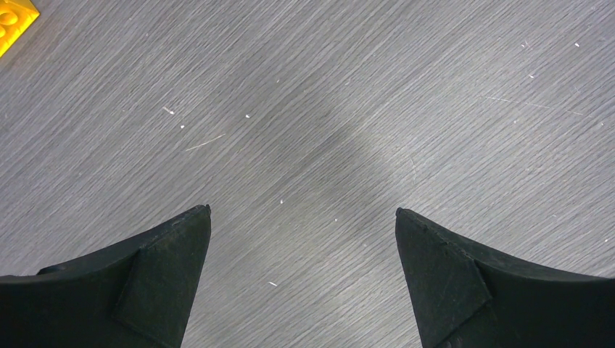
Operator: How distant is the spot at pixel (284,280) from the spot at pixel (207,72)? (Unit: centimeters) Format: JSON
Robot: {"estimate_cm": 17.9}
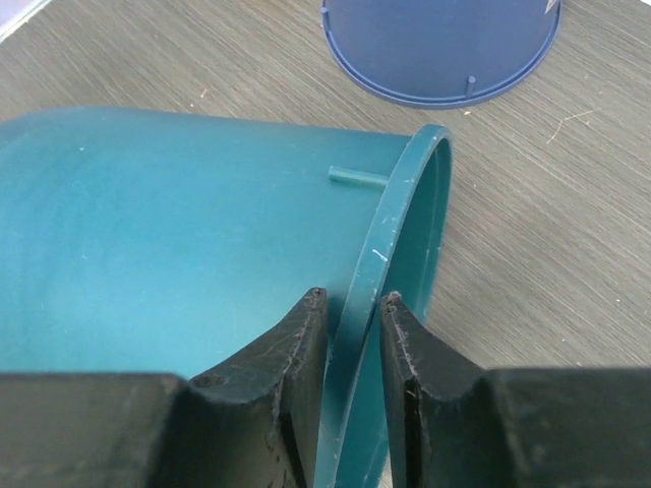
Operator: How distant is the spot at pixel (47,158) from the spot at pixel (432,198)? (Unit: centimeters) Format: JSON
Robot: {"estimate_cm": 20.3}
